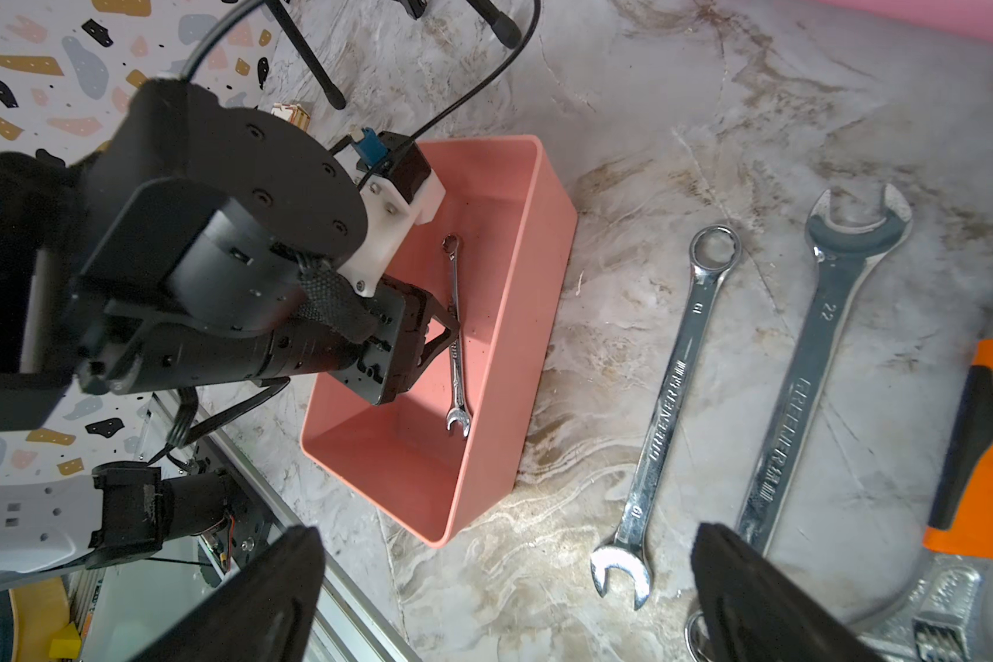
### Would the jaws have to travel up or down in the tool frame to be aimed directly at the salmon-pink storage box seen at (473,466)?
Down.

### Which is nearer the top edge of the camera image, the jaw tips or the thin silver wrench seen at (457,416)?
The thin silver wrench seen at (457,416).

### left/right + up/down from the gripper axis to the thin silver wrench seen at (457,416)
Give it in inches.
1.8 in left; 4.8 in down.

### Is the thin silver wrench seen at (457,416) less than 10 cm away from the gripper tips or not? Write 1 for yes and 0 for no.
0

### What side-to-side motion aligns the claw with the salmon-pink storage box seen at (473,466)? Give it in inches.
0.9 in left.

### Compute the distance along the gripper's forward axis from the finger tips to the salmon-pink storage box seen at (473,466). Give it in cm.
Roughly 10.7 cm.

